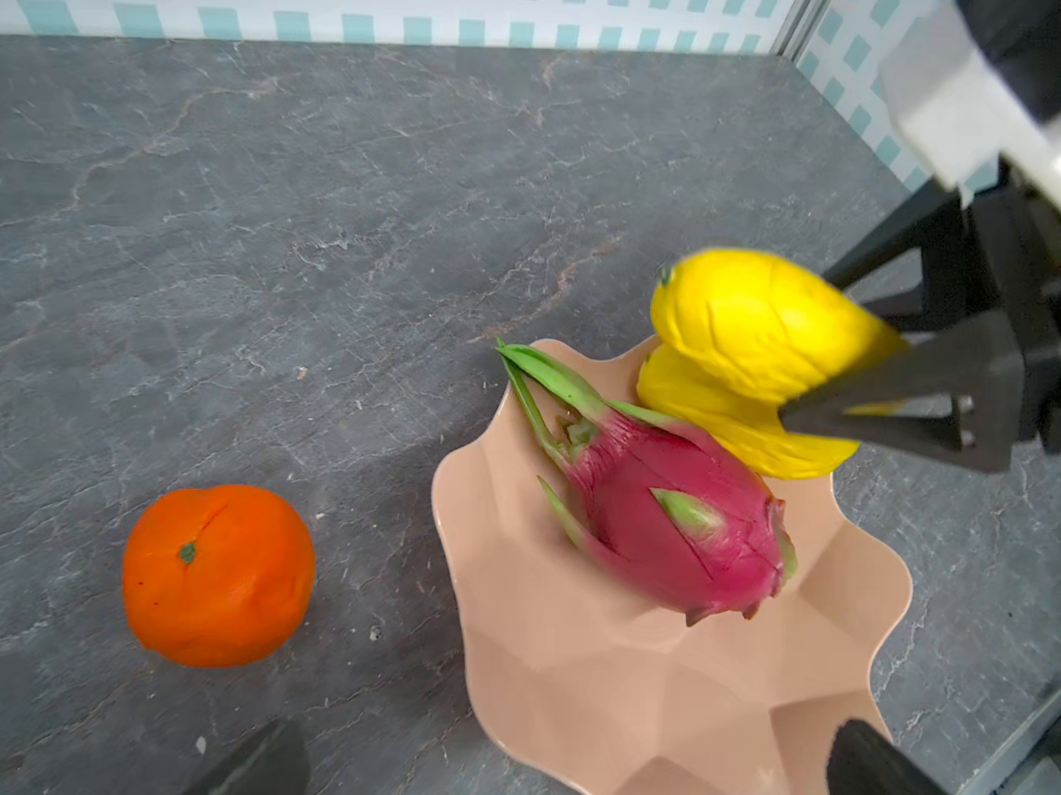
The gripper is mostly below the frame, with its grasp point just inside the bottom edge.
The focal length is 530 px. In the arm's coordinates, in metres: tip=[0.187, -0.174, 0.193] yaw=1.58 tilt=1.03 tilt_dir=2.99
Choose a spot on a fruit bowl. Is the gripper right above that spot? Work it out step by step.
Fruit bowl: at (615, 714)
Going straight down, the gripper lands at: (457, 780)
Gap right in the image ≈ 0.072 m
Gap up in the image ≈ 0.025 m
Image right, in the arm's axes = (cos(yaw), sin(yaw)) = (cos(1.58), sin(1.58)) = (-0.009, 1.000)
Image up, in the arm's axes = (-sin(yaw), cos(yaw)) = (-1.000, -0.009)
Move = gap right × image right + gap up × image up = 0.072 × (-0.009, 1.000) + 0.025 × (-1.000, -0.009) = (-0.026, 0.072) m
Target = tip + move = (0.187, -0.174) + (-0.026, 0.072) = (0.161, -0.102) m
Distance to move = √((-0.026)² + 0.072²) = 0.077 m
Lined up (within 0.02 m)? 0.077 ≥ 0.02, so no
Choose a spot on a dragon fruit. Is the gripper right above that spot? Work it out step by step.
Dragon fruit: at (682, 520)
Going straight down, the gripper lands at: (457, 780)
Gap right in the image ≈ 0.086 m
Gap up in the image ≈ 0.095 m
Image right, in the arm's axes = (cos(yaw), sin(yaw)) = (cos(1.58), sin(1.58)) = (-0.009, 1.000)
Image up, in the arm's axes = (-sin(yaw), cos(yaw)) = (-1.000, -0.009)
Move = gap right × image right + gap up × image up = 0.086 × (-0.009, 1.000) + 0.095 × (-1.000, -0.009) = (-0.096, 0.085) m
Target = tip + move = (0.187, -0.174) + (-0.096, 0.085) = (0.091, -0.089) m
Distance to move = √((-0.096)² + 0.085²) = 0.128 m
Lined up (within 0.02 m)? 0.128 ≥ 0.02, so no
